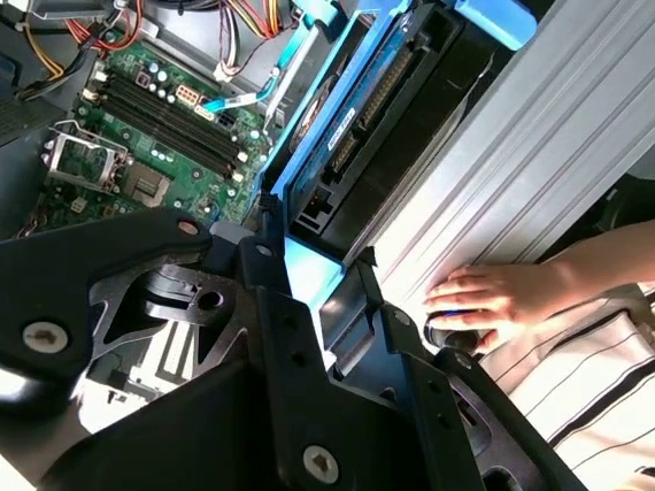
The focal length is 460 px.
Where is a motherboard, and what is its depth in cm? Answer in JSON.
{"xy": [140, 144], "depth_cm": 44.0}
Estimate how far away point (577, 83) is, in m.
0.43
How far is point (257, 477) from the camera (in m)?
0.07
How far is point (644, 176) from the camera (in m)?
0.66
